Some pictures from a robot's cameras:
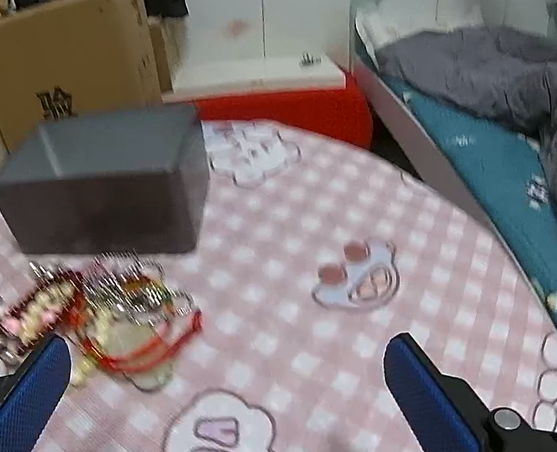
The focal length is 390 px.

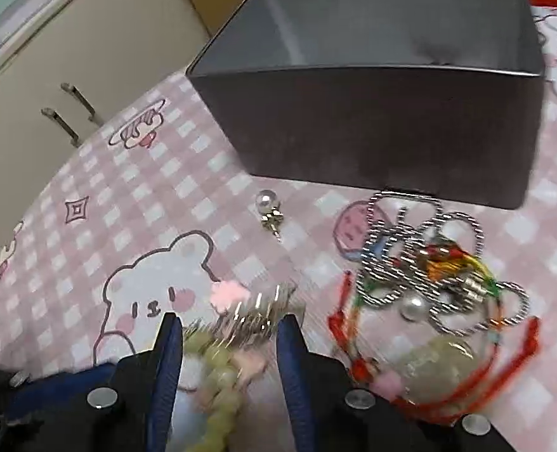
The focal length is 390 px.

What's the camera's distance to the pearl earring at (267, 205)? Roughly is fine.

19cm

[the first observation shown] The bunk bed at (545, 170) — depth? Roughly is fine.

84cm

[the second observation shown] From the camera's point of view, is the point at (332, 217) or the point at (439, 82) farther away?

the point at (332, 217)

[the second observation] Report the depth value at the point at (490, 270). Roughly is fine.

14cm

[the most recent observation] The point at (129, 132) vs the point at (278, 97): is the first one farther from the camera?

yes

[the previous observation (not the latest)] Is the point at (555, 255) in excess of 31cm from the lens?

yes

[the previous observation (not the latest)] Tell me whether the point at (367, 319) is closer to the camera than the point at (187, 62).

yes

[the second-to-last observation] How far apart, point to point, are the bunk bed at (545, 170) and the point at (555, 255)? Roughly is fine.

33cm

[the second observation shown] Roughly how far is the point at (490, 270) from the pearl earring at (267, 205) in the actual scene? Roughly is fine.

10cm

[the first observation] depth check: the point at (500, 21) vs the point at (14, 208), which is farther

the point at (500, 21)

